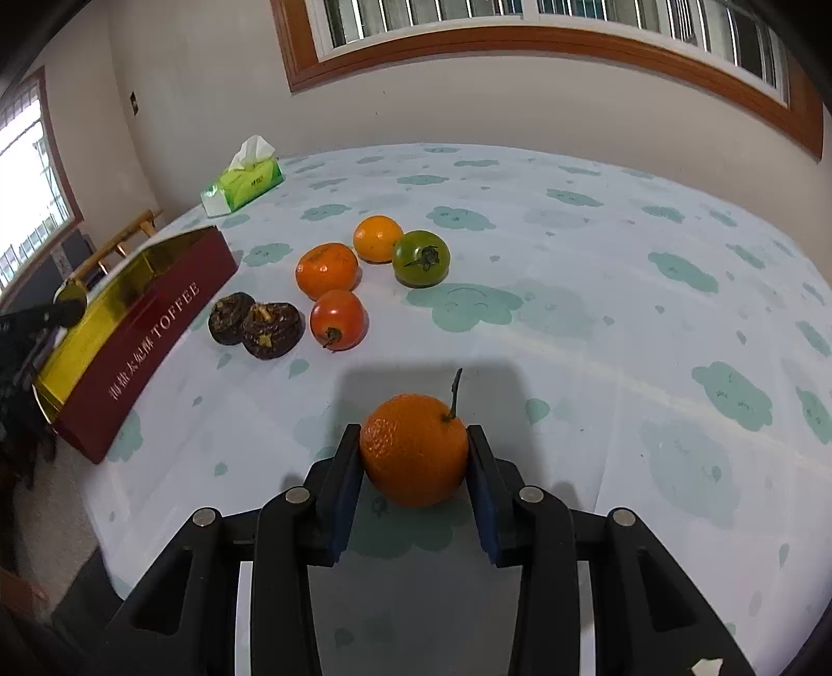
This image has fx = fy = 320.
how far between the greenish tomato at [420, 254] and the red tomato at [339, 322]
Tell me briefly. approx 65 millimetres
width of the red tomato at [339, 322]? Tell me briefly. Just about 30 millimetres.
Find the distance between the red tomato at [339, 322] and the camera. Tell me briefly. The red tomato at [339, 322] sits about 160 millimetres away.
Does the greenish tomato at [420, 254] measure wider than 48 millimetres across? Nope
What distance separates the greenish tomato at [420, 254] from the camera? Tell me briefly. Its depth is about 184 millimetres.
